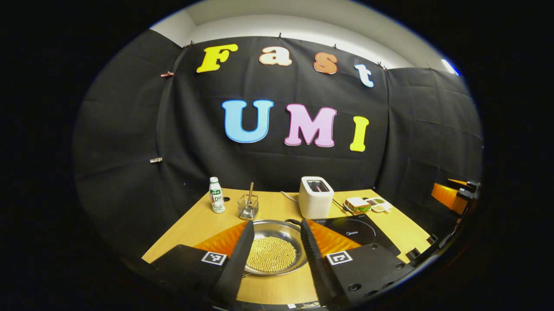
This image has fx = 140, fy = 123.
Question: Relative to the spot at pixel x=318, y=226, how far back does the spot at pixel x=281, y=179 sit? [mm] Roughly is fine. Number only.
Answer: 860

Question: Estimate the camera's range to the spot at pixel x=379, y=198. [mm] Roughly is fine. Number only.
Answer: 663

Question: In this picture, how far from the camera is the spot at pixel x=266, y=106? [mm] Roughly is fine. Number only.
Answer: 839

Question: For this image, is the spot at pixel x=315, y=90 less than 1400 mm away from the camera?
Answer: Yep.

